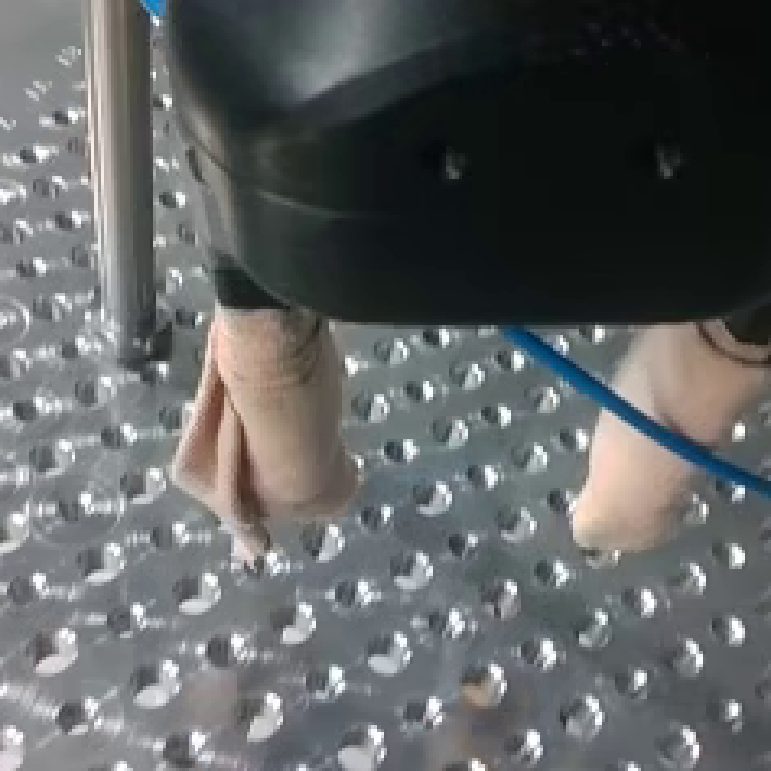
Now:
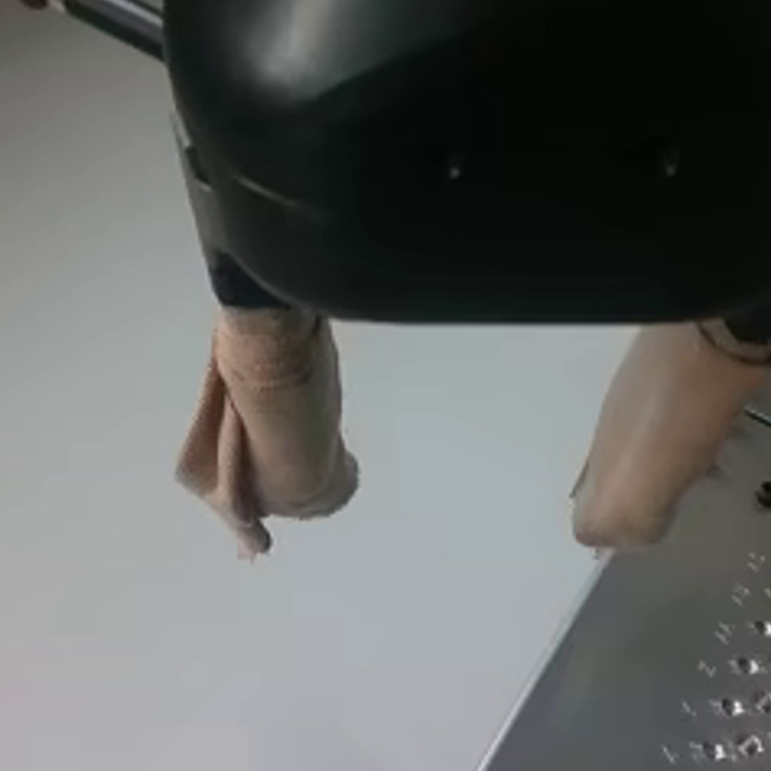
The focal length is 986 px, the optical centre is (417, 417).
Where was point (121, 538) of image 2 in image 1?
out of view
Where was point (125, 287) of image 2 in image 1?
out of view
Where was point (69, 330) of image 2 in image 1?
out of view
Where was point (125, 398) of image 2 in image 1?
out of view
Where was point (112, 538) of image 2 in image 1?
out of view
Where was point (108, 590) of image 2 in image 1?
out of view
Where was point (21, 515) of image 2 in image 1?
out of view
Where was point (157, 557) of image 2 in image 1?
out of view
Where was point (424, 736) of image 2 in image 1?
out of view
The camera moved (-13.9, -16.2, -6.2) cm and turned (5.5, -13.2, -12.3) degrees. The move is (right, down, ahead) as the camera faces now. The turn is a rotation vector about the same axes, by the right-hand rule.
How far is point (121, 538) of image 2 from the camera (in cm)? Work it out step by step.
Same point in image 1: out of view, so can't triangulate
Depth ≈ 36.6 cm
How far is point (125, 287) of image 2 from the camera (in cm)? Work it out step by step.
Same point in image 1: out of view, so can't triangulate
Depth ≈ 46.1 cm
